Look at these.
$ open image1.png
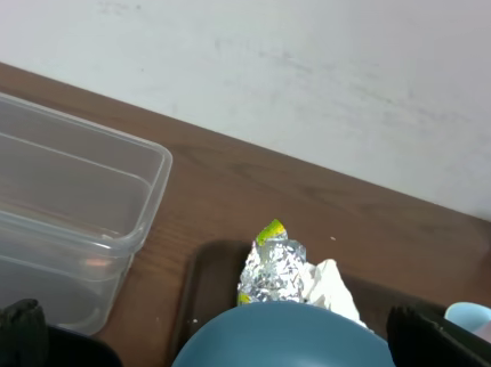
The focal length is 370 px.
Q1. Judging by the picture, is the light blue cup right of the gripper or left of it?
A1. right

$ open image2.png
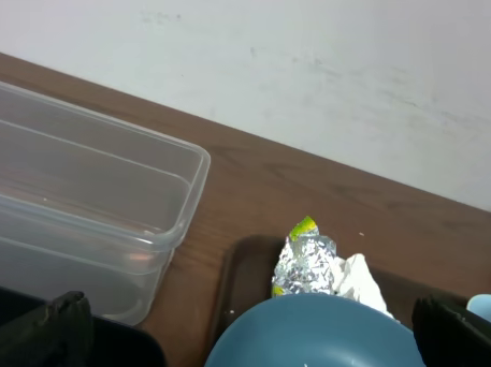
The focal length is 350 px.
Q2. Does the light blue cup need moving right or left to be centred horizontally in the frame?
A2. left

